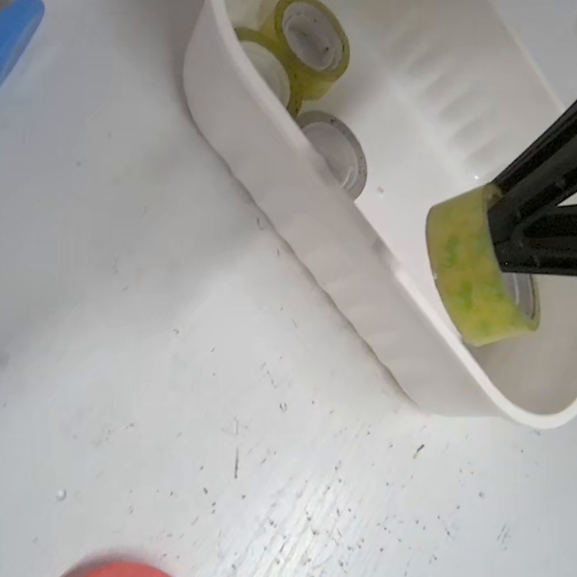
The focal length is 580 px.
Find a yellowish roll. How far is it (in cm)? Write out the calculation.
Location: (492, 303)
Edges: (452, 198), (506, 337)
Apparent size = sqrt((506 - 452)**2 + (337 - 198)**2) = 149 px
True size ~ 4.0 cm
Depth = focal length * true size / apparent size = 580 * 4.0 / 149 = 15.6 cm
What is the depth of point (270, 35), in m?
0.287
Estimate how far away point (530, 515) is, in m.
0.329
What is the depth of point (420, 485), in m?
0.292
